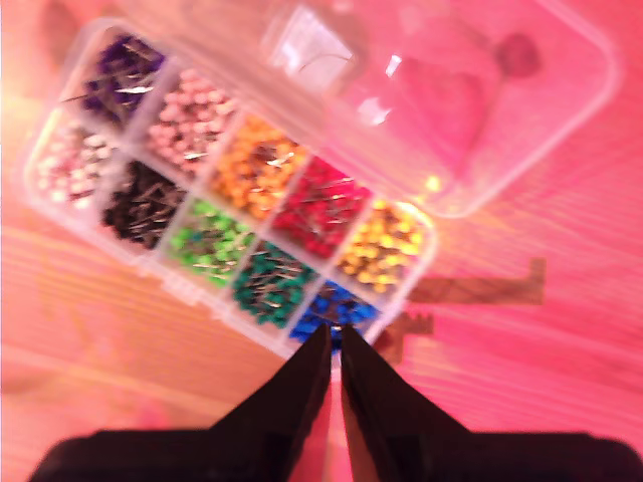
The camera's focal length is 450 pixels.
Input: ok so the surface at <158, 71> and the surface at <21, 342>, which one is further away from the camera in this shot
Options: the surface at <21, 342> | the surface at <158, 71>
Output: the surface at <21, 342>
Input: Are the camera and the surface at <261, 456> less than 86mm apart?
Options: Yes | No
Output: Yes
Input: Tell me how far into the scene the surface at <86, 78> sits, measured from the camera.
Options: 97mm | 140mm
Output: 140mm
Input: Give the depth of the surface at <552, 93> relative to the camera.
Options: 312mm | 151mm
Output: 151mm
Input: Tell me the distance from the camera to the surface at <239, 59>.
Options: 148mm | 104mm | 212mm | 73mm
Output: 148mm
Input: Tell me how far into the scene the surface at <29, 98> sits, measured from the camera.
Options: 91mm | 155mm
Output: 155mm
